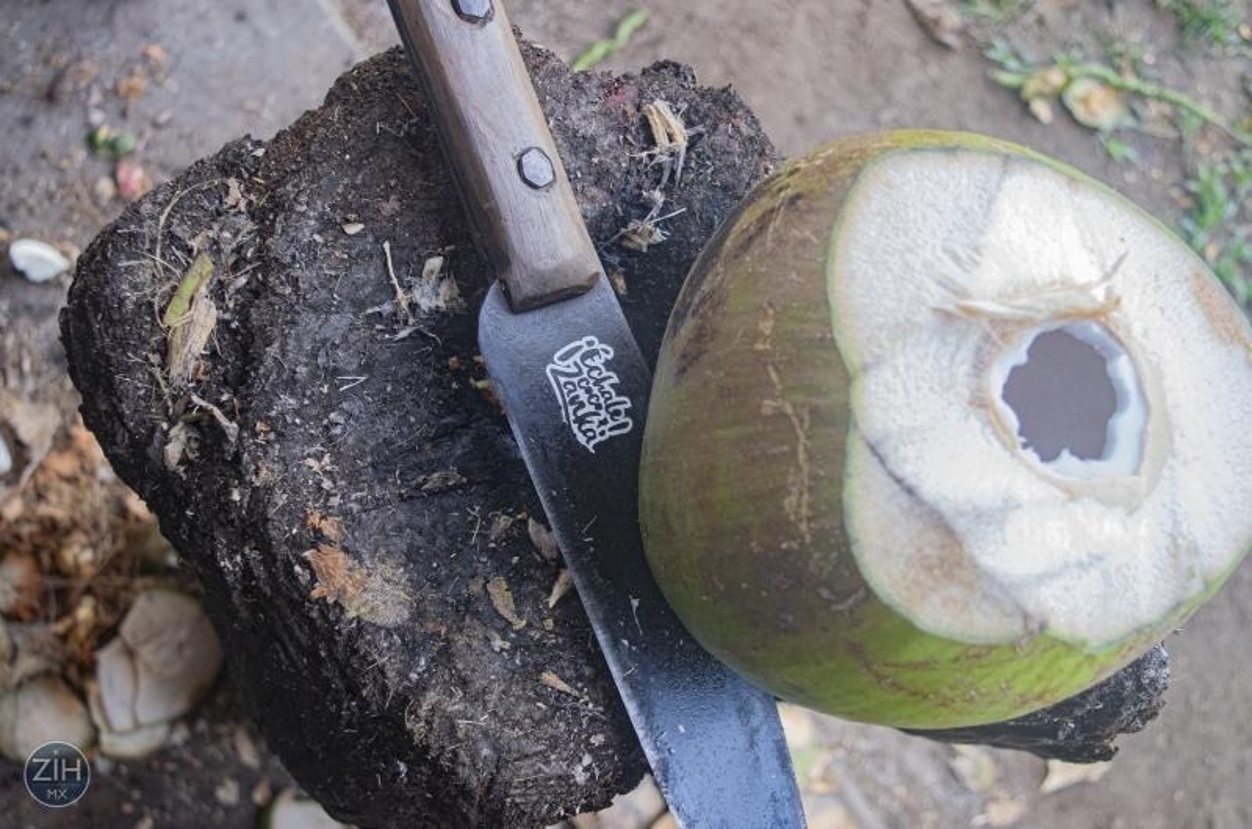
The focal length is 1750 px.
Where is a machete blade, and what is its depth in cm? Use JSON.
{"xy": [606, 562], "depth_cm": 64.3}
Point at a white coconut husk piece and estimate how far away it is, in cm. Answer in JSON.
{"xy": [157, 662], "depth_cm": 81.4}
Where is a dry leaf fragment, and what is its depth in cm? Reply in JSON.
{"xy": [190, 321], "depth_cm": 65.4}
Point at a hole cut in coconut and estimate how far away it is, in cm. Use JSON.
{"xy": [1072, 399], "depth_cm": 54.7}
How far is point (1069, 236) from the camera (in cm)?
55.2
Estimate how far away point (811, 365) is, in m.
0.544
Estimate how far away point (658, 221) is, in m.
0.689
